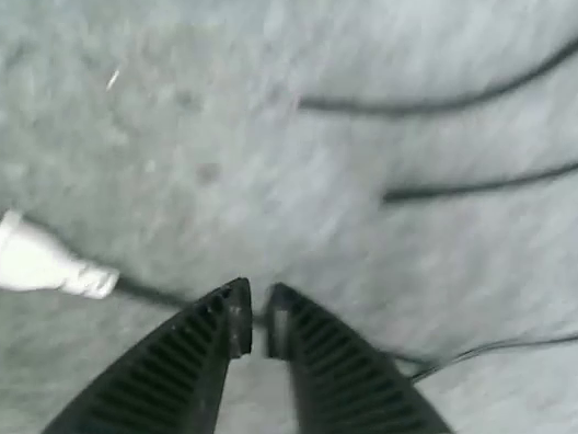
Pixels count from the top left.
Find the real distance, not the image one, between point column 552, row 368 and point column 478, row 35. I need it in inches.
It's about 7 inches.
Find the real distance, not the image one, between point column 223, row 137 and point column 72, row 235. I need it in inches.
It's about 2 inches.
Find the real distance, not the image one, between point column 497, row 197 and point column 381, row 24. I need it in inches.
It's about 3 inches.
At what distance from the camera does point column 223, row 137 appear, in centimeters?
Estimated at 16 centimeters.
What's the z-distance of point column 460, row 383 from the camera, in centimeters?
Somewhere near 24 centimeters.
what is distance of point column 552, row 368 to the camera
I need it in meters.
Roughly 0.25 meters.
